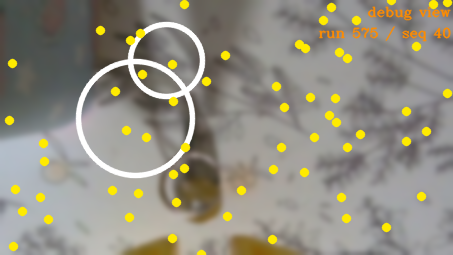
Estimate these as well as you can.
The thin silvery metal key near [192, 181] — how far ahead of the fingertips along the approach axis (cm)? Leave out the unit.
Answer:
1.9
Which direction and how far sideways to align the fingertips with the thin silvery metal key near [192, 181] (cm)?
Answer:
0.4 to the left
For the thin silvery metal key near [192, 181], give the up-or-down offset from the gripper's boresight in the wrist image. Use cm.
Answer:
1.2 up
